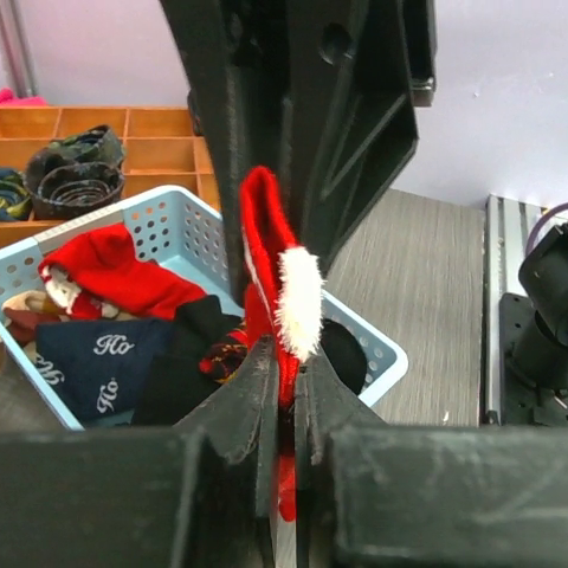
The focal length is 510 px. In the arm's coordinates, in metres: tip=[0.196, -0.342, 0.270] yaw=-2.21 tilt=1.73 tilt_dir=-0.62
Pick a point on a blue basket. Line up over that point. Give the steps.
Blue basket: at (174, 224)
Spot straight below the gripper: (285, 348)
Gap right in the image ≈ -0.105 m
Gap up in the image ≈ 0.333 m
Image right, in the arm's axes = (cos(yaw), sin(yaw)) = (cos(-2.21), sin(-2.21)) = (-0.597, -0.803)
Image up, in the arm's axes = (-sin(yaw), cos(yaw)) = (0.803, -0.597)
Move = gap right × image right + gap up × image up = -0.105 × (-0.597, -0.803) + 0.333 × (0.803, -0.597) = (0.330, -0.114) m
New position = tip + move = (0.196, -0.342) + (0.330, -0.114) = (0.526, -0.456) m
Distance to move = √(0.330² + (-0.114)²) = 0.349 m
Lined up already (within 0.02 m)? 0.349 ≥ 0.02, so no
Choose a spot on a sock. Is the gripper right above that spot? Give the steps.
Sock: at (94, 266)
Spot straight below the gripper: (285, 348)
Gap right in the image ≈ -0.154 m
Gap up in the image ≈ 0.233 m
Image right, in the arm's axes = (cos(yaw), sin(yaw)) = (cos(-2.21), sin(-2.21)) = (-0.597, -0.803)
Image up, in the arm's axes = (-sin(yaw), cos(yaw)) = (0.803, -0.597)
Move = gap right × image right + gap up × image up = -0.154 × (-0.597, -0.803) + 0.233 × (0.803, -0.597) = (0.279, -0.015) m
New position = tip + move = (0.196, -0.342) + (0.279, -0.015) = (0.475, -0.357) m
Distance to move = √(0.279² + (-0.015)²) = 0.279 m
Lined up (within 0.02 m)? 0.279 ≥ 0.02, so no
